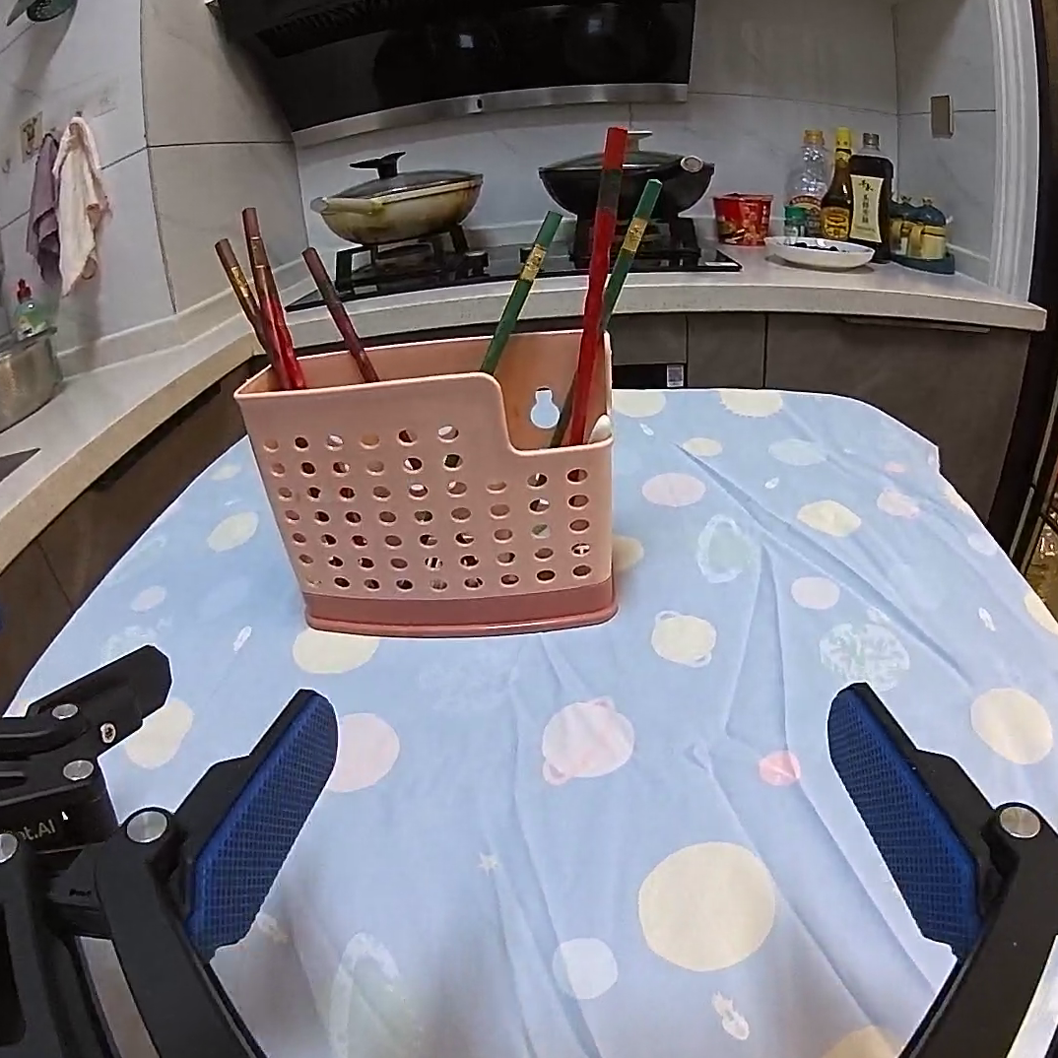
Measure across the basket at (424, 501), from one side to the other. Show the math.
Physical span ≈ 15.8 cm
Edge pixels: (417, 343), (442, 636)
Span in pixels = √((442 - 417)² + (636 - 343)²) = 294 px
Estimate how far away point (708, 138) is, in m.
1.154
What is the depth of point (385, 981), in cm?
16.7
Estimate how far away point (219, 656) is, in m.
0.309
